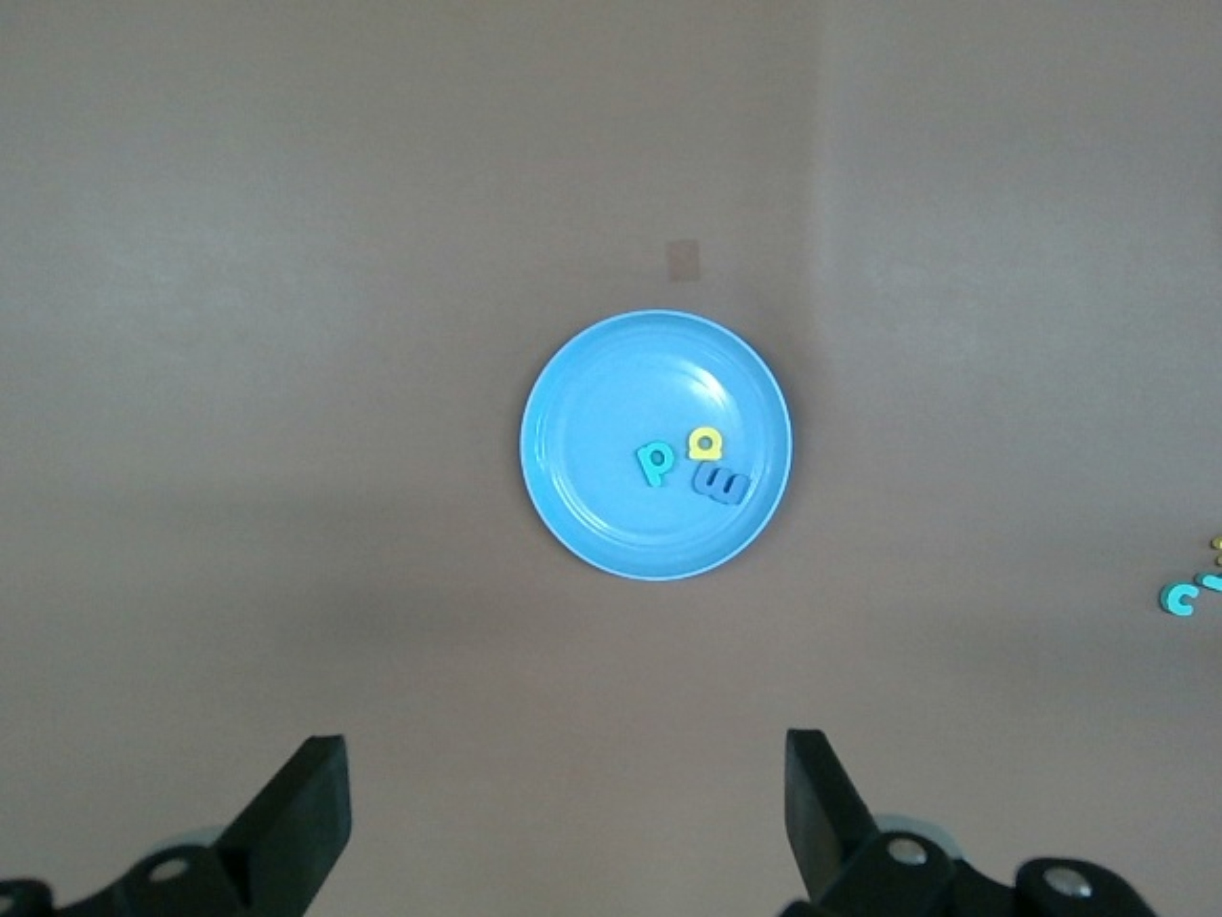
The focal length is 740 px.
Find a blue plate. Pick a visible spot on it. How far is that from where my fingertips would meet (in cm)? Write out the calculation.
Where the fingertips would meet: at (570, 746), depth: about 16.4 cm
Blue plate: at (638, 495), depth: about 56.4 cm
Ahead = object depth - fingertip depth = 56.4 - 16.4 = 40.0 cm
Right of the fingertips: about 2.7 cm
Down from the fingertips: about -4.0 cm
Total distance = sqrt(ahead^2 + right^2 + down^2) = sqrt(40.0^2 + 2.7^2 + (-4.0)^2) = 40.3 cm
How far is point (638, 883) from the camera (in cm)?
60.4
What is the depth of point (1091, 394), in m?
0.553
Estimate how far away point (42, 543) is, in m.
0.582
